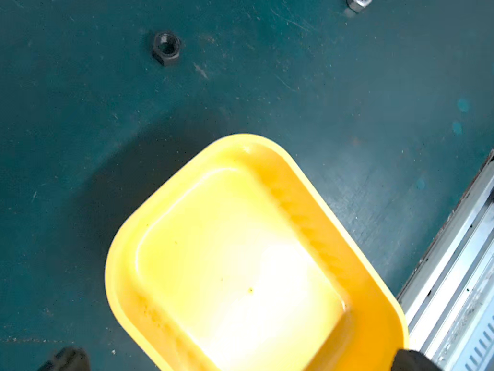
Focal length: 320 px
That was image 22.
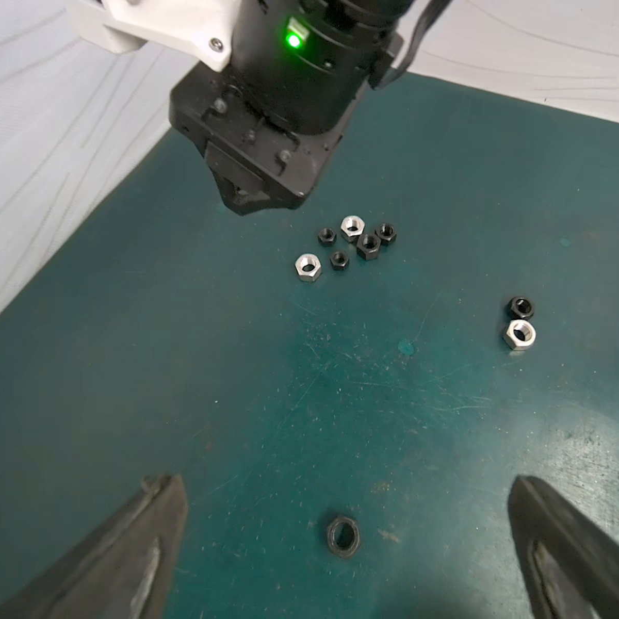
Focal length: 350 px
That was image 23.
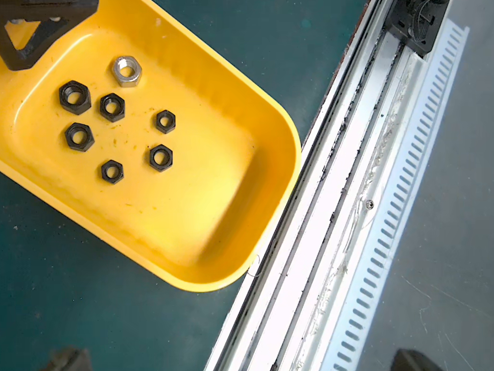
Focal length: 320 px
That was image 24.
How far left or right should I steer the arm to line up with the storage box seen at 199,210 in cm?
left: 4.0 cm
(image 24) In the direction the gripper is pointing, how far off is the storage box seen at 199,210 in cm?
20.2 cm
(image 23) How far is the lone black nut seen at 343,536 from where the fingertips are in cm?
19.4 cm
